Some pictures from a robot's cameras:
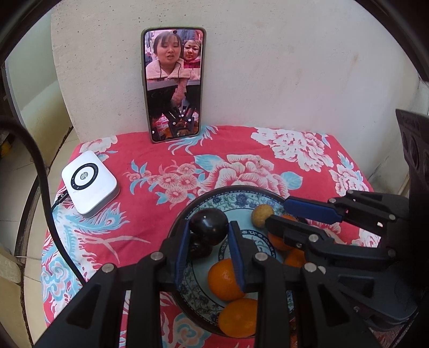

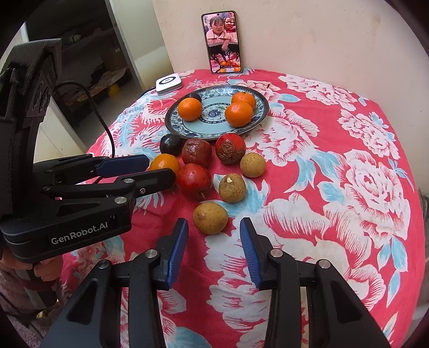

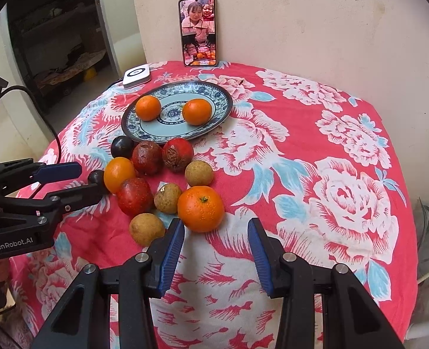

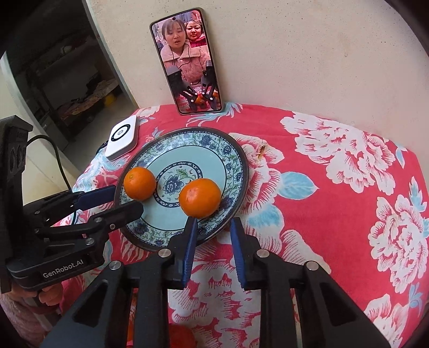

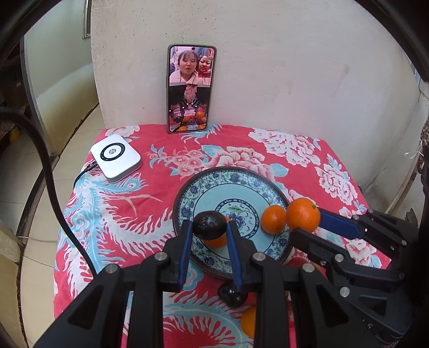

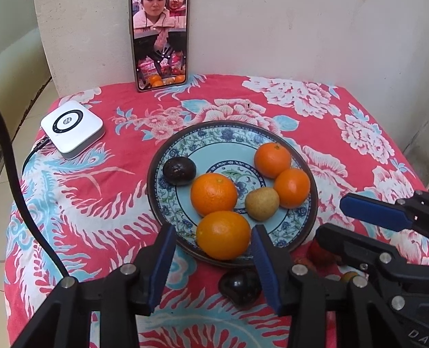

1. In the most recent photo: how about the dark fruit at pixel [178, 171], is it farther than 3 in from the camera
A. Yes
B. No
A
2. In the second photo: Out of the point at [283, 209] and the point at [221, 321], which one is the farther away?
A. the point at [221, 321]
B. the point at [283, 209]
B
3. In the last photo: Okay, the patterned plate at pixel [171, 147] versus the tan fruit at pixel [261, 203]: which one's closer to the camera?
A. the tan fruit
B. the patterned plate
A
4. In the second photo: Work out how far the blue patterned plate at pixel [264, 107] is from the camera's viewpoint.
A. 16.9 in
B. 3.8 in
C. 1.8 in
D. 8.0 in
D
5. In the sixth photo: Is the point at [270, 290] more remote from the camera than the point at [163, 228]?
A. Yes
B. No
B
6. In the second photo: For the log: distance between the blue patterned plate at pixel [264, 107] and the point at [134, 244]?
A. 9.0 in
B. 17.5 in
A
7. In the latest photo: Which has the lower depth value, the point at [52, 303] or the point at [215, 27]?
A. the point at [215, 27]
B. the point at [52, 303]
B
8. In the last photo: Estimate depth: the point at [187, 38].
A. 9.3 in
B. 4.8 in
A
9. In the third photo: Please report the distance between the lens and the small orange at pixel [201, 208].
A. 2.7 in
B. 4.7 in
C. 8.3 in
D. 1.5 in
B
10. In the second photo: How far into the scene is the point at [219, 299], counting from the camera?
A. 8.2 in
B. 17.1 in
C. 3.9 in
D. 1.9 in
C
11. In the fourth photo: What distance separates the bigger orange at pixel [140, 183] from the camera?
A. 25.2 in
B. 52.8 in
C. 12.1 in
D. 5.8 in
D
